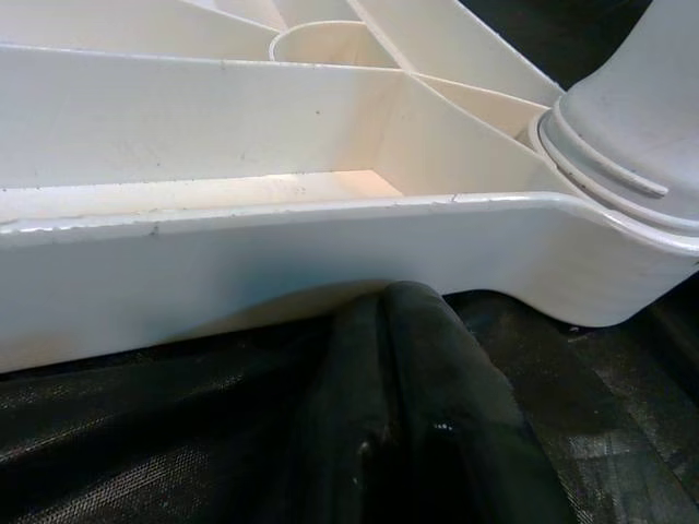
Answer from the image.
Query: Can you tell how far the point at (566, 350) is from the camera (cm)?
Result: 10.7
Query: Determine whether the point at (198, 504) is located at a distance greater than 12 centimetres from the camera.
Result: No
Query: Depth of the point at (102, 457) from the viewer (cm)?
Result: 7.1
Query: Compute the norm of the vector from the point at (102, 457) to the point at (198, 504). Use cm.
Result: 1.7
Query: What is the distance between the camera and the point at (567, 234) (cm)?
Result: 8.5
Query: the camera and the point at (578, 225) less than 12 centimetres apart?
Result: Yes
